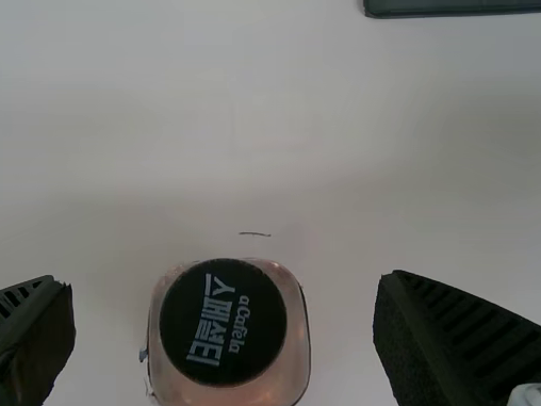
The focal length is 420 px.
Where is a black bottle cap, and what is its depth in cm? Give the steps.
Pixel: (223, 313)
Opposite edges: (223, 259), (223, 385)
Span in the image = 385 − 259 = 126 px
True span ≈ 3.7 cm
Distance from the camera = focal length × true span ÷ span in the image = 420 × 3.7 ÷ 126 = 12.3 cm
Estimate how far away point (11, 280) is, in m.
0.292
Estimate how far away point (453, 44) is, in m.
0.358
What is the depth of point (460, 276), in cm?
29.9
